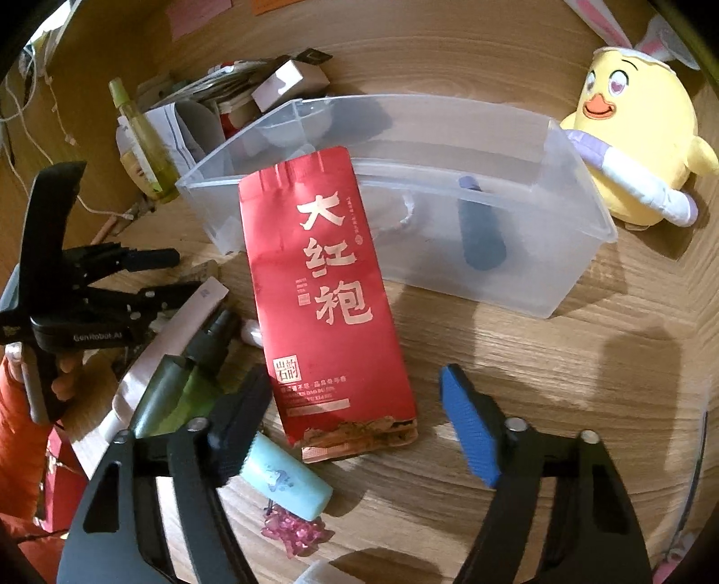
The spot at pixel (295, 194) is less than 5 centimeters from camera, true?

no

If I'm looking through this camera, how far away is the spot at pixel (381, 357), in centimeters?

10.4 centimeters

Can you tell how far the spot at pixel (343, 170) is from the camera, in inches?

4.2 inches

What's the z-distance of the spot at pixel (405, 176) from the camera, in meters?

0.242 meters

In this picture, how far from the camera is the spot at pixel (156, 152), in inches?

10.8 inches

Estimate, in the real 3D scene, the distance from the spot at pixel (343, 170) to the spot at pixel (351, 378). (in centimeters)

8.4 centimeters

